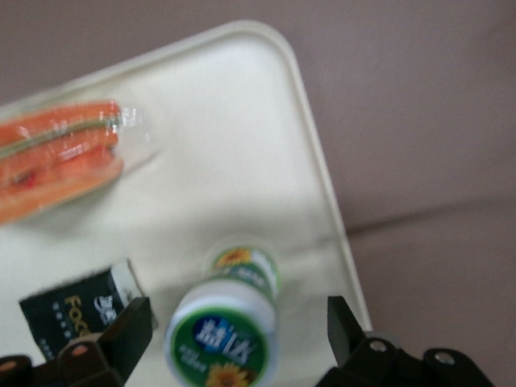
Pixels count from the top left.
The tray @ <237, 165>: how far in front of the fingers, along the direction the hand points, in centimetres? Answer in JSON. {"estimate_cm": 7}
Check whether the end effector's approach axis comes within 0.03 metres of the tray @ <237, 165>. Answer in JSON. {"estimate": false}
